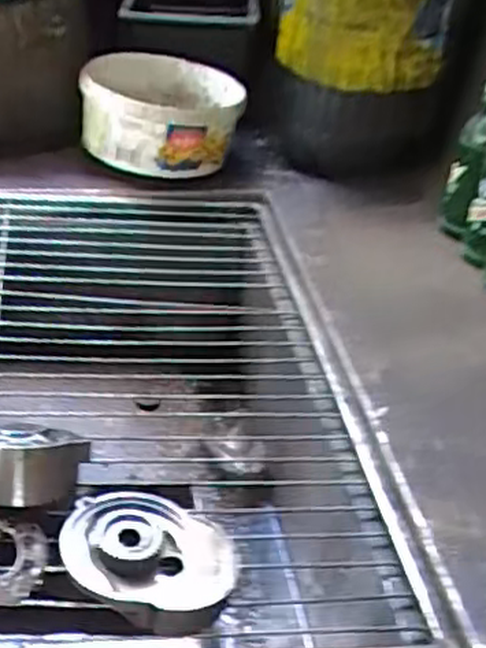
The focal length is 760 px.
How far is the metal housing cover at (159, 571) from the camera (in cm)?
50.3
